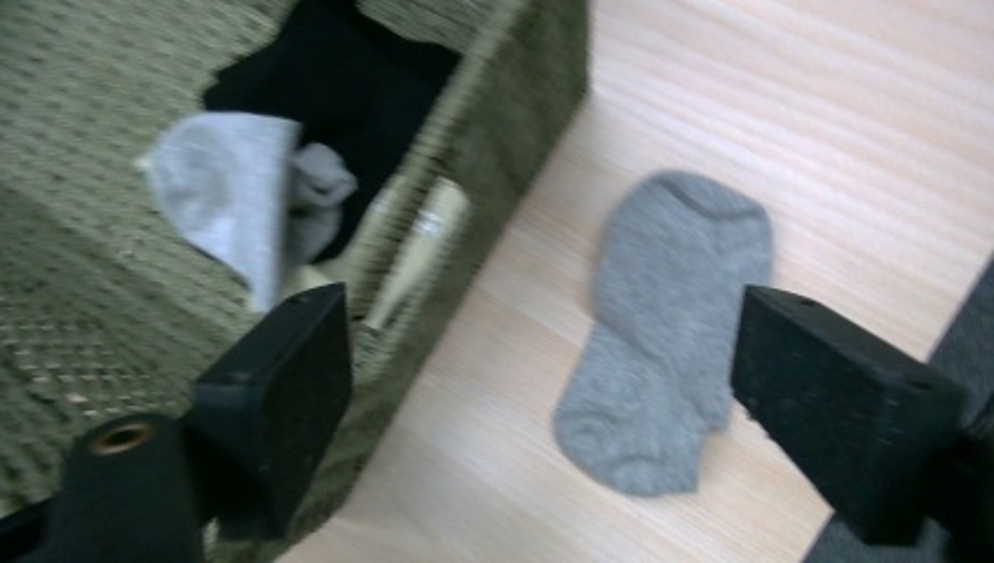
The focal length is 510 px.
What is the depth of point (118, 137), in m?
0.303
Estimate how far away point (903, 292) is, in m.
0.220
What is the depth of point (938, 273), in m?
0.218
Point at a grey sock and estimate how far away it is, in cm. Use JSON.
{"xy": [648, 397], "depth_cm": 23.5}
